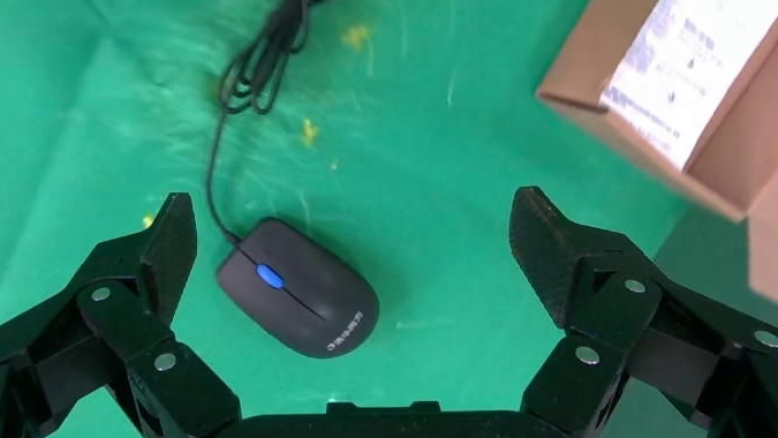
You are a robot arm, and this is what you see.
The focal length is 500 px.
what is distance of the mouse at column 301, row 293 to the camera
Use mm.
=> ~285 millimeters.
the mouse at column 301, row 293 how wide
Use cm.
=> ~5.9 centimeters.
